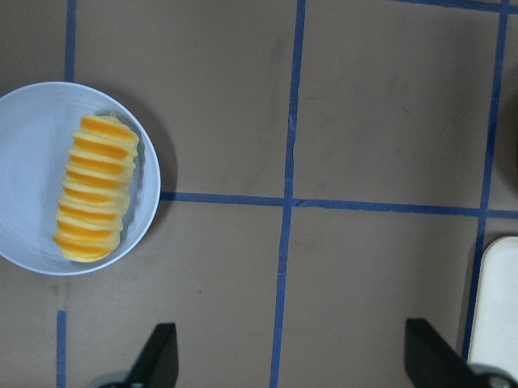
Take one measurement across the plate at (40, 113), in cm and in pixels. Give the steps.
Real size ≈ 19.8 cm
Edges: (80, 85), (80, 273)
Size in pixels = 273 - 85 = 188 px
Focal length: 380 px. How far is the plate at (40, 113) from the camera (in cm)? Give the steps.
Depth = focal length × real size / size in pixels = 380 × 19.8 / 188 = 40.0 cm
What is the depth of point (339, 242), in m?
0.44
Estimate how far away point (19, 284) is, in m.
0.42
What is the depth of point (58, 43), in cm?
39.8
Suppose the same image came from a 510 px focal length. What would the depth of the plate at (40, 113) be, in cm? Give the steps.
Depth = focal length × real size / size in pixels = 510 × 19.8 / 188 = 53.7 cm
